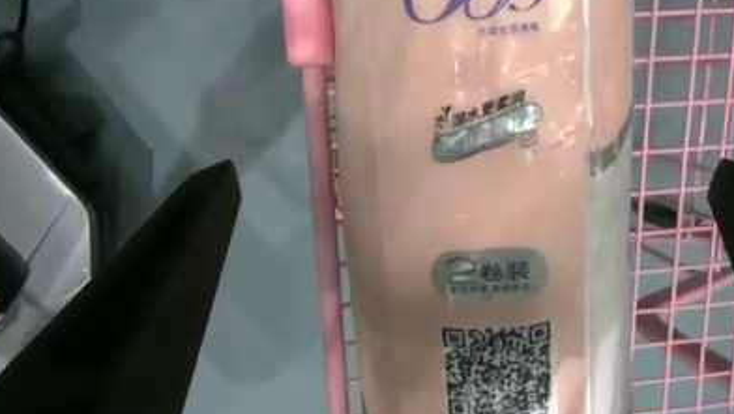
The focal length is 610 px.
**Question:** What's the depth to the pink pack seen at <484, 356> (millimetres)? Roughly is fine.
**Answer:** 161 mm

**Question:** Which is the closer of the two, pixel <139, 375> or pixel <425, 293>?
**Answer:** pixel <139, 375>

**Question:** What's the depth to pixel <457, 401> (millimetres)? Roughly is fine.
**Answer:** 165 mm

**Question:** How much farther than pixel <77, 388> is pixel <409, 44> from the camera (millimetres)? Roughly is fine.
**Answer:** 74 mm

**Question:** the depth at pixel <411, 298> (millimetres)? Roughly is fine.
**Answer:** 166 mm

**Question:** How far into the scene is pixel <117, 62>, counting from the camera (millimetres)? Roughly is fine.
**Answer:** 785 mm

